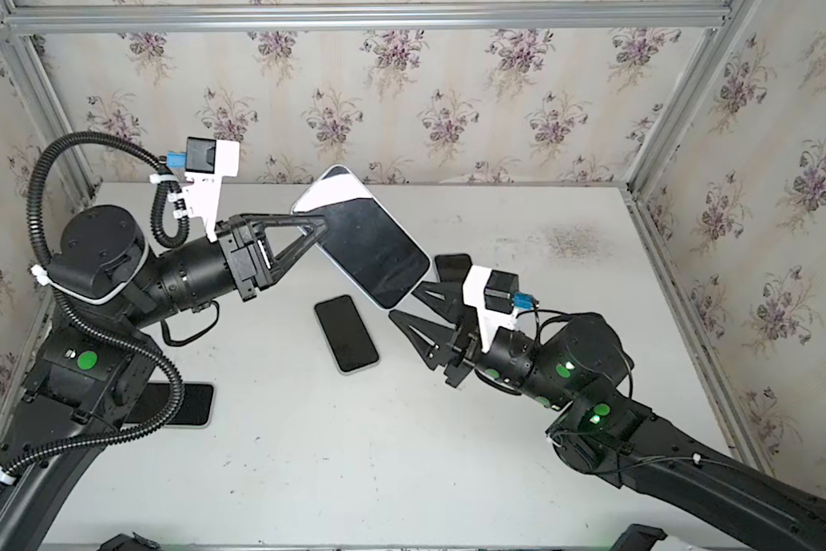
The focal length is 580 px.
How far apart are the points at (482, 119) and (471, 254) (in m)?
0.289
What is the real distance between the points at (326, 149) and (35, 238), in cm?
85.2
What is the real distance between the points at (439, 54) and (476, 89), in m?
0.108
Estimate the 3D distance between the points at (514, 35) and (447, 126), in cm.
22.0
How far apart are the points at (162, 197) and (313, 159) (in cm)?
74.7
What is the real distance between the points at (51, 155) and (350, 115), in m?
0.805
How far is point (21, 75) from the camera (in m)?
1.024
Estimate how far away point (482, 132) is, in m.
1.212
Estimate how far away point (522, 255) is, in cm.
113.1
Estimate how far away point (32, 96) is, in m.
1.057
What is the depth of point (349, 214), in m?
0.565
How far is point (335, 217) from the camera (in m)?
0.563
